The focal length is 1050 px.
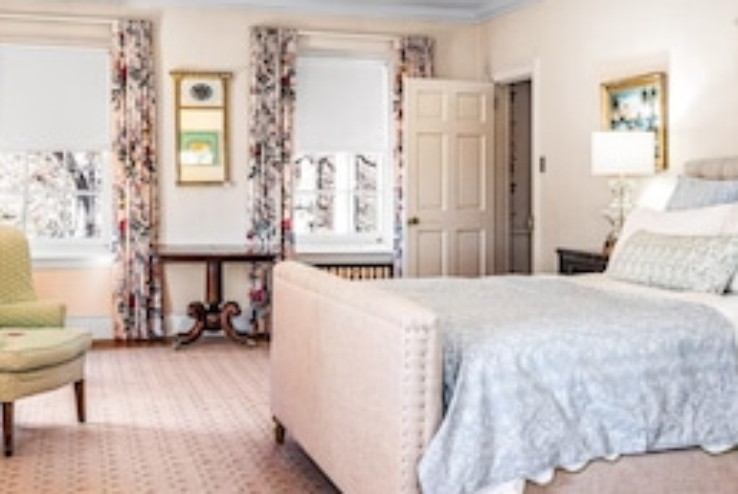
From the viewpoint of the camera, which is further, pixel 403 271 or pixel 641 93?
pixel 403 271

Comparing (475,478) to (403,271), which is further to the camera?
(403,271)

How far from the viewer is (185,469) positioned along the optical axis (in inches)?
173

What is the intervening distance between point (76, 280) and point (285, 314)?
3.73 m

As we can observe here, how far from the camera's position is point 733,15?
17.0 ft

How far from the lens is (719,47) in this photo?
5312 millimetres

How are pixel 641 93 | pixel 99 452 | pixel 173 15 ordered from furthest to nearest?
pixel 173 15
pixel 641 93
pixel 99 452

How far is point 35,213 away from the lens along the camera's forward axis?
798 cm

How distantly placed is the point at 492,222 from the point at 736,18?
3.50 meters

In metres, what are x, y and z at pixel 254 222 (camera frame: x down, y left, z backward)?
(-0.19, 0.86, -8.12)

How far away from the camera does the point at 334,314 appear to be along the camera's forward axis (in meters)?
3.76

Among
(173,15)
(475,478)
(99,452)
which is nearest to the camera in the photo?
(475,478)

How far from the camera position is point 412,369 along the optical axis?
3.02 m

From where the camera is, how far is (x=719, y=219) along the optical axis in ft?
14.3

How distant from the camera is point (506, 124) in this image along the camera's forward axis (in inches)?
339

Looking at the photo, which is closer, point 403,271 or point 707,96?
point 707,96

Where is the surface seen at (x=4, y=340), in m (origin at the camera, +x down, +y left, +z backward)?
(0.41, 1.61, -4.92)

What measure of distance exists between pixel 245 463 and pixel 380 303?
1.49 m

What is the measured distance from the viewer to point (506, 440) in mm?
3086

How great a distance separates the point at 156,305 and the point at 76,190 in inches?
41.0

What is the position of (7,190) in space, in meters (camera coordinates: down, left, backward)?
(-0.42, 2.60, -7.92)

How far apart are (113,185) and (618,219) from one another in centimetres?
384

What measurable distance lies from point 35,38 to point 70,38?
23 cm
